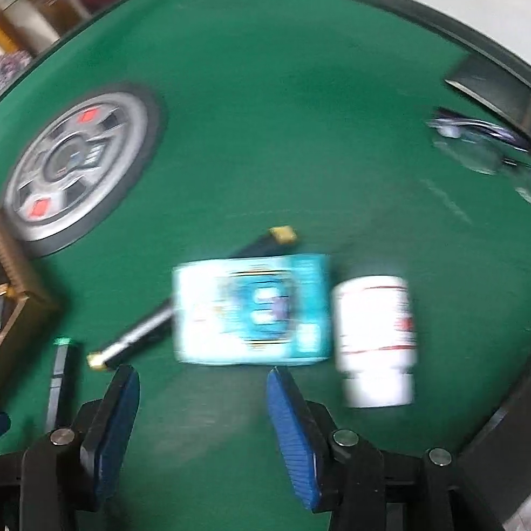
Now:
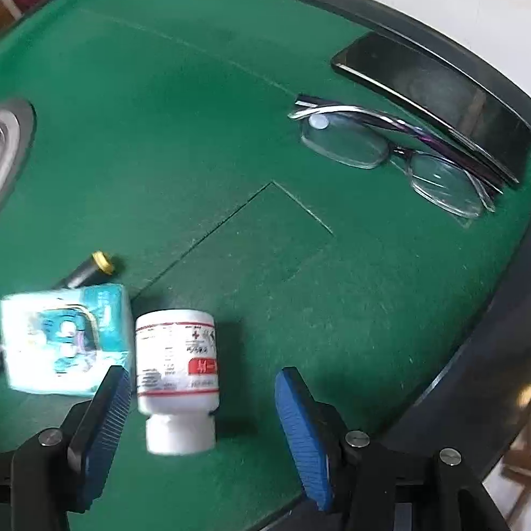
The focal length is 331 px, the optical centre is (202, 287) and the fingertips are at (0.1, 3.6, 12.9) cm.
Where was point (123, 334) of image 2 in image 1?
[327, 300]
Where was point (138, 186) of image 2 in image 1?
[299, 170]
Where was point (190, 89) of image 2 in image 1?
[328, 88]
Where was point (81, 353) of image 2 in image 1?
[282, 319]
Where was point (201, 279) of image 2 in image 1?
[376, 256]
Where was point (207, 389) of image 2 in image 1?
[412, 345]
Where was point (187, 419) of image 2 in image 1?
[395, 373]
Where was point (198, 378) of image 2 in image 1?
[406, 335]
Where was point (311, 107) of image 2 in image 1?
[448, 118]
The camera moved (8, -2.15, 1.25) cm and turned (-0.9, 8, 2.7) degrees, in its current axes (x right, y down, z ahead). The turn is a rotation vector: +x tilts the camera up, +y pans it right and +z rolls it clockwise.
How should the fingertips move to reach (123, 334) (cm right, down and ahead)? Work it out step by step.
Match in image 1: (327, 300)
Lens distortion: small
With the camera's turn undone = (327, 300) rotated by (0.9, -8, -2.7) degrees = (277, 290)
Parallax in x = 277 - 123 = 154 px
Pixels from centre = 277 - 202 = 75 px
Depth = (focal length · move right - pixels from centre · move ahead) / parallax = (331 · 8 - 75 · 1.25) / 154 = (2648 - 93.75) / 154 = 2554.25 / 154 = 16.6 cm
Right of the camera ≈ -4.1 cm
Down from the camera ≈ 2.5 cm
From the fingertips = (right, down, depth) - fingertips = (-4.1, 2.5, 16.6) - (0.1, 3.6, 12.9) = (-4.2, -1.1, 3.7) cm
Is that point where the fingertips would close? no
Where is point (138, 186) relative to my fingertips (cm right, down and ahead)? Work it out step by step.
Match in image 1: (299, 170)
Lens distortion: too large to triangulate
Estimated depth ≈ 21.5 cm
Right of the camera ≈ -4.4 cm
Down from the camera ≈ -6.9 cm
From the fingertips = (right, down, depth) - fingertips = (-4.4, -6.9, 21.5) - (0.1, 3.6, 12.9) = (-4.5, -10.5, 8.6) cm
Is that point where the fingertips would close? no
